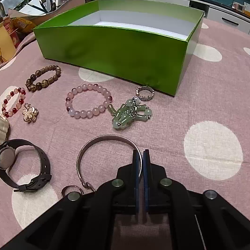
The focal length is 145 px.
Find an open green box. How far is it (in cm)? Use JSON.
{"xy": [120, 35], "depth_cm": 13.4}
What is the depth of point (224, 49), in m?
0.264
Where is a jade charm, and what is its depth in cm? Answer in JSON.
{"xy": [129, 115], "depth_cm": 14.5}
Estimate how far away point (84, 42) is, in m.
0.161
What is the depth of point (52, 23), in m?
0.208
